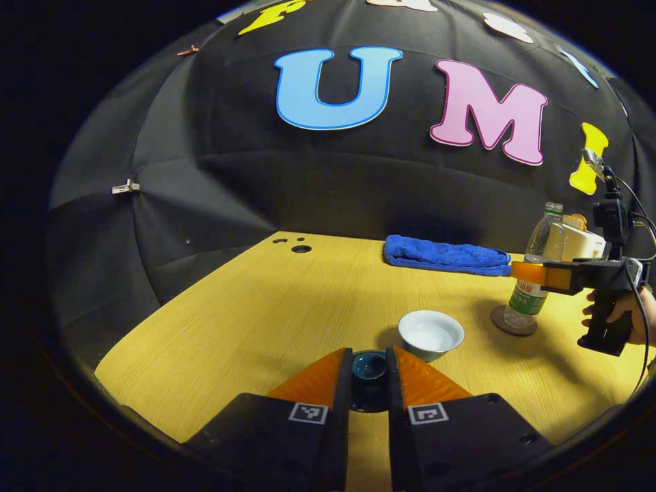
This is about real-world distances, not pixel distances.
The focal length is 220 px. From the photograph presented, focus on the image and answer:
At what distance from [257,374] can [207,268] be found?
610mm

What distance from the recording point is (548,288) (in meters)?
0.156

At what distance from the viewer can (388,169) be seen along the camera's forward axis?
1.723 ft

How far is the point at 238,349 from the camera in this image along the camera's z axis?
0.247m

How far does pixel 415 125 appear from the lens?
437 mm

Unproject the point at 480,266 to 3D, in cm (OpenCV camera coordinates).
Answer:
(37.5, 5.9, 45.4)

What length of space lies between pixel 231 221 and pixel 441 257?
0.663 meters

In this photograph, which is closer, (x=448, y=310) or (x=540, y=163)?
(x=448, y=310)

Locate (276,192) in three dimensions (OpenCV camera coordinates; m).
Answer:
(-0.161, -0.182, 0.644)

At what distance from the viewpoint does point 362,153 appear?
517 mm

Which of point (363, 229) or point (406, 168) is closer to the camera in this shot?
point (406, 168)

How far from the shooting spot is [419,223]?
590 millimetres

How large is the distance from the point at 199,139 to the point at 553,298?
109.9cm

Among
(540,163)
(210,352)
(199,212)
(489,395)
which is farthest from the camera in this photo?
(199,212)

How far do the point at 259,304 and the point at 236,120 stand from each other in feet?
1.874

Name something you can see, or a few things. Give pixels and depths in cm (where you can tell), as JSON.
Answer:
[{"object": "water bottle", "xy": [528, 302]}, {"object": "folded blue towel", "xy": [446, 255], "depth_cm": 52.1}, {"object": "tabletop", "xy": [255, 307], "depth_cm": 34.6}, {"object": "dark blue teacup lid", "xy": [368, 372], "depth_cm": 11.3}, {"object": "white teacup", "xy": [431, 333], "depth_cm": 23.9}, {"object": "round brown coaster", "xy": [497, 317], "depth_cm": 27.3}]

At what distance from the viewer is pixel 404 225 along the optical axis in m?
0.608

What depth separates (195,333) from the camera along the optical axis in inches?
10.38
